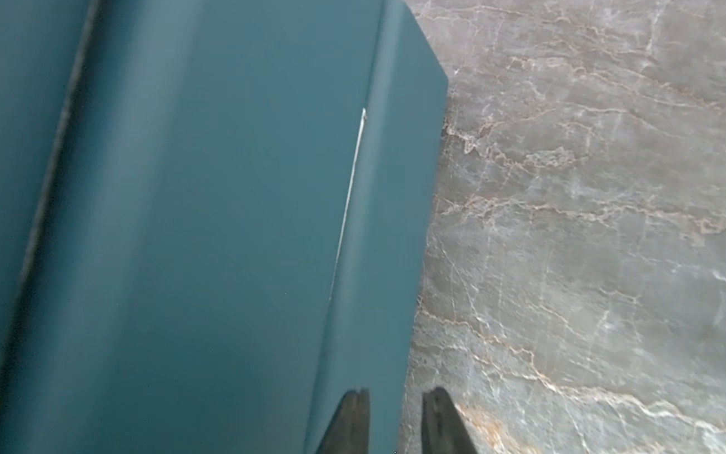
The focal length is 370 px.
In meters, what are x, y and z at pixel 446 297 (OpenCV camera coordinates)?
(0.042, 0.032, 0.184)

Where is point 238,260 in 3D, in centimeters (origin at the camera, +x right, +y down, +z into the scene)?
(-2.7, 0.6, 8.5)

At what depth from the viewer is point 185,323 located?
0.077m

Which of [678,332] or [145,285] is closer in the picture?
[145,285]

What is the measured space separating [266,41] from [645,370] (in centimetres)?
17.1

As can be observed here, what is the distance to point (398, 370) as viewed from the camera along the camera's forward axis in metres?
0.156

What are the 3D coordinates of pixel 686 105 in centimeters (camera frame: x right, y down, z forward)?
(13.6, -4.7, 14.2)

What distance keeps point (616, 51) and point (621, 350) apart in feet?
0.403

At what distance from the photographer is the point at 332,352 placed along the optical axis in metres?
0.115

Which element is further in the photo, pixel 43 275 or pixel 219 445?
pixel 219 445

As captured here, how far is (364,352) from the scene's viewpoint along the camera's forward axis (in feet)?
0.426

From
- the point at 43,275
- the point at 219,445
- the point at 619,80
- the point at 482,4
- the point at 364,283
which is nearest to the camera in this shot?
the point at 43,275

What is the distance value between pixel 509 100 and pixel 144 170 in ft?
0.544

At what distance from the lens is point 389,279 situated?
0.140 metres

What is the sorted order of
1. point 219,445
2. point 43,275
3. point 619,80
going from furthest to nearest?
point 619,80, point 219,445, point 43,275

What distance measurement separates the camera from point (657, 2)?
0.150 m

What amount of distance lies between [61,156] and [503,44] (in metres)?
0.188

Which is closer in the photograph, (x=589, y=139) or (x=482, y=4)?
(x=589, y=139)

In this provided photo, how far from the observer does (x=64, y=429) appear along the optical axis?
65 mm

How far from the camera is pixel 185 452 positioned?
8.0cm

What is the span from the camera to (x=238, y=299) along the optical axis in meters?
0.086

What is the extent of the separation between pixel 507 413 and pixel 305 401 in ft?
0.334
